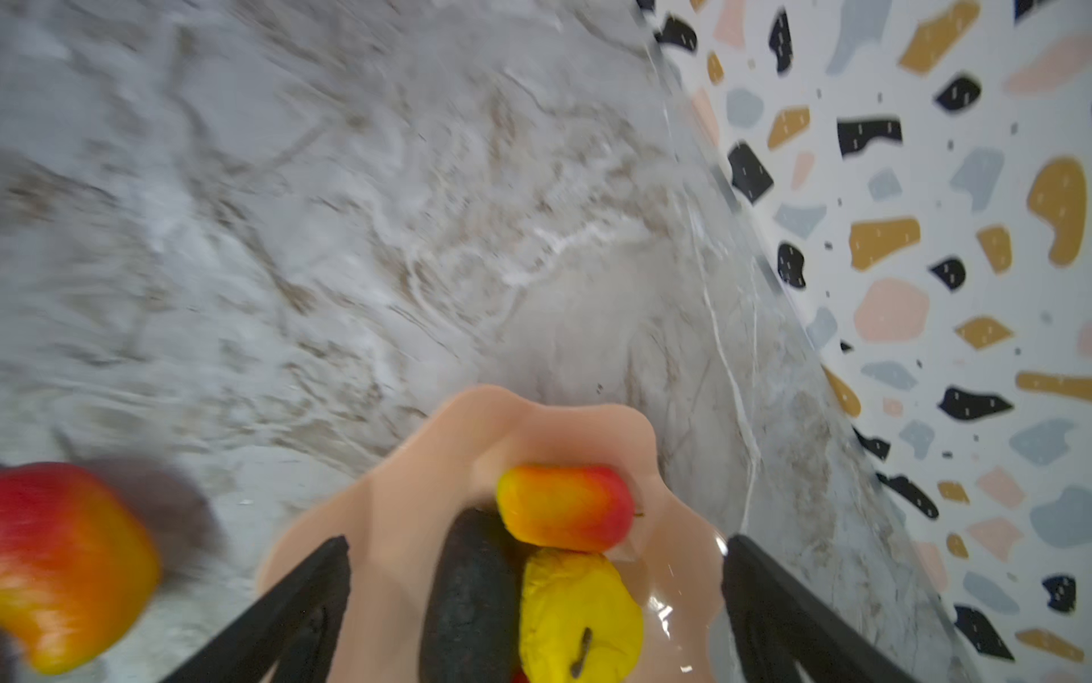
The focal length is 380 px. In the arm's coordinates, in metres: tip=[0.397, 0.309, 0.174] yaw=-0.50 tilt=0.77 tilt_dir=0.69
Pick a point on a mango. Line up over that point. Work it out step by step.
Mango: pixel (566, 508)
Going straight down, the gripper lands at: (453, 487)
Offset right in the picture: about 0.052 m
Offset up in the picture: about -0.007 m
Picture right, in the arm's axes = (cos(yaw), sin(yaw)) = (cos(-0.50), sin(-0.50)) = (0.878, -0.479)
Picture up, in the arm's axes = (-sin(yaw), cos(yaw)) = (0.479, 0.878)
Move = offset right * picture right + offset up * picture up = 0.052 * (0.878, -0.479) + (-0.007) * (0.479, 0.878) = (0.042, -0.031) m
Goal = tip + move = (0.397, 0.309) + (0.042, -0.031) = (0.439, 0.278) m
Length of the move = sqrt(0.042^2 + (-0.031)^2) = 0.052 m
Lined up to begin with (within 0.02 m)? 0.052 >= 0.02, so no
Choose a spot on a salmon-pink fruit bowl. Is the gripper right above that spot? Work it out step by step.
Salmon-pink fruit bowl: pixel (491, 432)
Going straight down, the gripper lands at: (453, 487)
Offset right in the picture: about 0.016 m
Offset up in the picture: about 0.028 m
Picture right, in the arm's axes = (cos(yaw), sin(yaw)) = (cos(-0.50), sin(-0.50)) = (0.878, -0.479)
Picture up, in the arm's axes = (-sin(yaw), cos(yaw)) = (0.479, 0.878)
Move = offset right * picture right + offset up * picture up = 0.016 * (0.878, -0.479) + 0.028 * (0.479, 0.878) = (0.027, 0.017) m
Goal = tip + move = (0.397, 0.309) + (0.027, 0.017) = (0.424, 0.326) m
Length of the move = sqrt(0.027^2 + 0.017^2) = 0.032 m
Lined up (within 0.02 m)? 0.032 >= 0.02, so no
